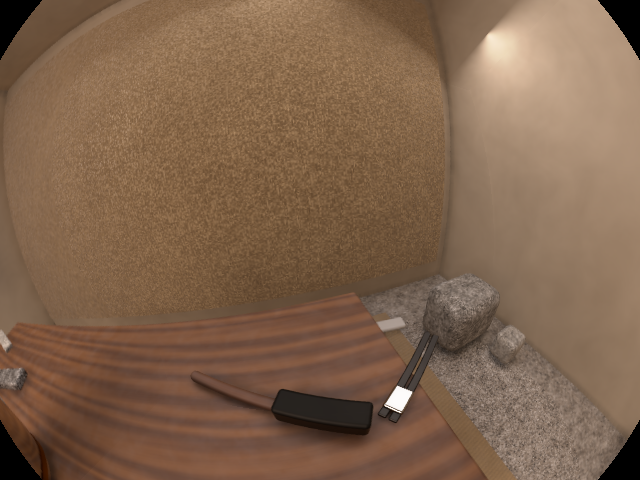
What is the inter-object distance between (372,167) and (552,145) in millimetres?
1154

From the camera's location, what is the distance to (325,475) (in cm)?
17.8

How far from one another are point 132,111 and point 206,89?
1.580 ft

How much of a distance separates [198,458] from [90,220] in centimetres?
158.9

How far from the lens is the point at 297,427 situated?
0.26 meters

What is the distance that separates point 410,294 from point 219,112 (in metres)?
1.86

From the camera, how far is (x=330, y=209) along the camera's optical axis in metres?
1.32

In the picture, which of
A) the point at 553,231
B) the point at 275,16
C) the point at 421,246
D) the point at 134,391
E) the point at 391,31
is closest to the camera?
the point at 134,391

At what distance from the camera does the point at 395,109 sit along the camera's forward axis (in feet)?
3.90

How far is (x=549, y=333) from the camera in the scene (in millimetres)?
750

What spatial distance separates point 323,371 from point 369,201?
1.16 meters

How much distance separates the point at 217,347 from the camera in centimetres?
42.2

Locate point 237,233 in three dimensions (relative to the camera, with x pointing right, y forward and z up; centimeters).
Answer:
(-48.0, 122.6, 3.8)

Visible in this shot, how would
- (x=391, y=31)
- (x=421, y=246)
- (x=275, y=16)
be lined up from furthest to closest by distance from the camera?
(x=421, y=246)
(x=391, y=31)
(x=275, y=16)

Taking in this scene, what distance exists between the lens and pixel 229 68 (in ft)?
2.88

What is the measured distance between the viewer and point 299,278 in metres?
1.43

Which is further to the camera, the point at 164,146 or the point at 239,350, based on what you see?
the point at 164,146

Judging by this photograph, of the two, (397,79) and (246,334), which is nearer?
(246,334)

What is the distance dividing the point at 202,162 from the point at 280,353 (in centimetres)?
106.2

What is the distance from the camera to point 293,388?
331mm

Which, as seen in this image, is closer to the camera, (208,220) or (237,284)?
(208,220)

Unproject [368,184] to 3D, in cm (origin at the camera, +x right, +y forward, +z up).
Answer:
(30.2, 132.6, 34.6)

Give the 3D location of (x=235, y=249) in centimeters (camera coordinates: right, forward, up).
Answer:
(-50.4, 125.5, -5.7)
